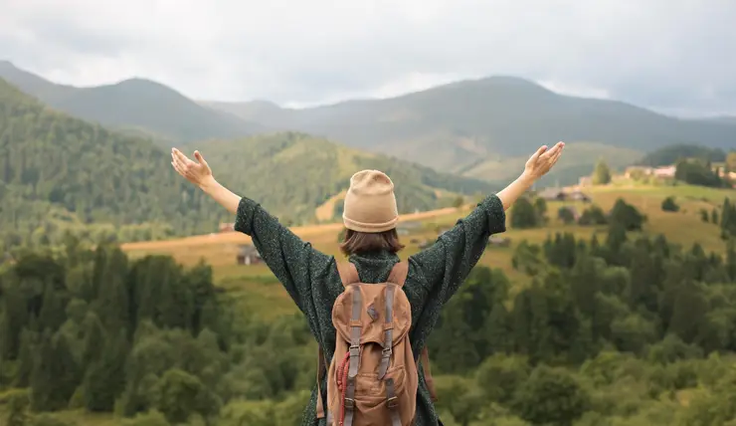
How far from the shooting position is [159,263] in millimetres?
59469

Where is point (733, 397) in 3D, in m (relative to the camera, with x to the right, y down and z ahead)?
(13.41, 6.77, 28.11)

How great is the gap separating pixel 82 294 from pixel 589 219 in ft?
163

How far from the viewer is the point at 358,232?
2766mm

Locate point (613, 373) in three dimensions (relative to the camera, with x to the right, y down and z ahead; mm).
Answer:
(13185, 8638, 41219)

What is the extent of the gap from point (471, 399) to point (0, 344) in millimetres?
35740

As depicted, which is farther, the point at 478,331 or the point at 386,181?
the point at 478,331

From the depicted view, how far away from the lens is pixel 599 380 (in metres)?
39.8

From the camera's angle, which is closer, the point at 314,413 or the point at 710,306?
the point at 314,413

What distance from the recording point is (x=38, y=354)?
45.6 metres

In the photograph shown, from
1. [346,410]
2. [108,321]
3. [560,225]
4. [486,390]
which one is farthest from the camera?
[560,225]

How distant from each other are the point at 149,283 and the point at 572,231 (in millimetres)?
41232

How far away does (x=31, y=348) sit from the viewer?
4819 centimetres

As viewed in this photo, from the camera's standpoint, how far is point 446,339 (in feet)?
161

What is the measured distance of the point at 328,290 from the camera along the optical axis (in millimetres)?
2730

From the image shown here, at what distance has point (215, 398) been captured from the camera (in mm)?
37281

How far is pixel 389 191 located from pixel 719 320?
5532cm

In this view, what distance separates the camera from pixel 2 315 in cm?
5406

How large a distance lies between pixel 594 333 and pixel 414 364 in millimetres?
53082

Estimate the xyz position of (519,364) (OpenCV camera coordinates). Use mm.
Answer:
(7903, 7903, 39938)

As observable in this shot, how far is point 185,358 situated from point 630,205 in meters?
51.5

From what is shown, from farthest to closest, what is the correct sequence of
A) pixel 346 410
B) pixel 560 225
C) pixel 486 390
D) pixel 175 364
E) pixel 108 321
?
pixel 560 225, pixel 108 321, pixel 175 364, pixel 486 390, pixel 346 410

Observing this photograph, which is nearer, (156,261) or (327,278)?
(327,278)
